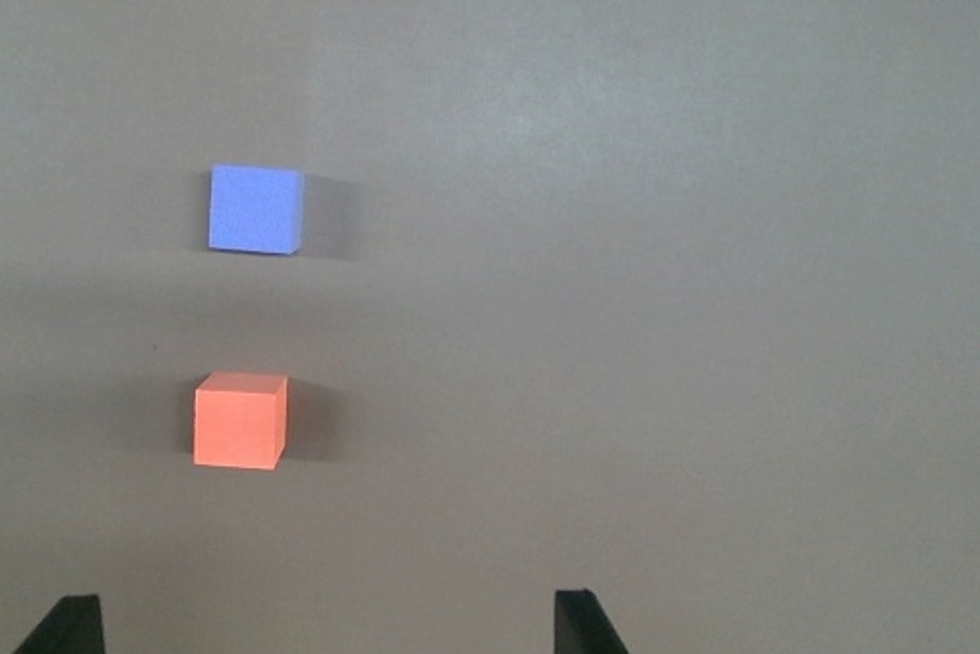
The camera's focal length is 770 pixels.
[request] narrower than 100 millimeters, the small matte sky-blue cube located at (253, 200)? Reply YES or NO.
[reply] YES.
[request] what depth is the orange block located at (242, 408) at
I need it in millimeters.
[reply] 580 millimeters.
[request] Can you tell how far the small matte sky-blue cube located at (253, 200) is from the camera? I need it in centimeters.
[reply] 55.0 centimeters.
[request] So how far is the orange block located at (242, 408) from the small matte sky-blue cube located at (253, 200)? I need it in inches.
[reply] 6.1 inches.
